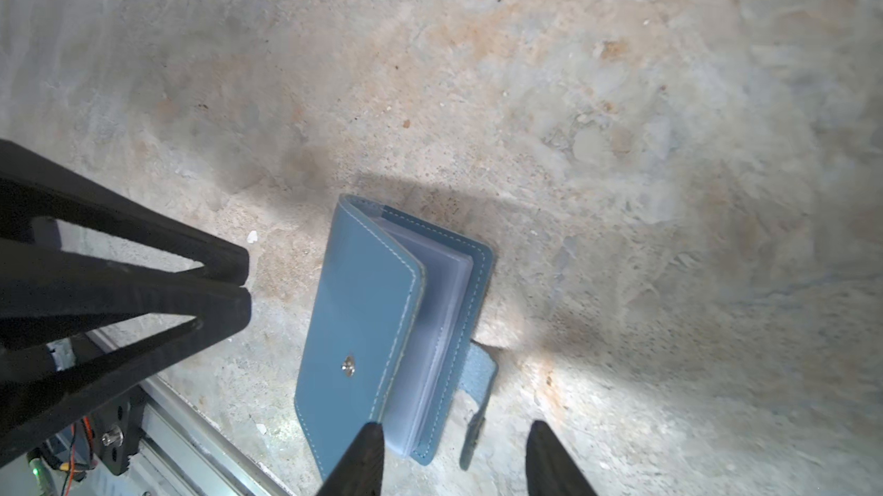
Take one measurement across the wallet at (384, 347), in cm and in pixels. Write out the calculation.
True size: about 8.9 cm
Edges: (309, 330), (496, 372)
Size in pixels = sqrt((496 - 309)^2 + (372 - 330)^2) = 192 px
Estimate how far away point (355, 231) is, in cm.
14.6
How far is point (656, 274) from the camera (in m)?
0.129
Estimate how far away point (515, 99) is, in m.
0.145
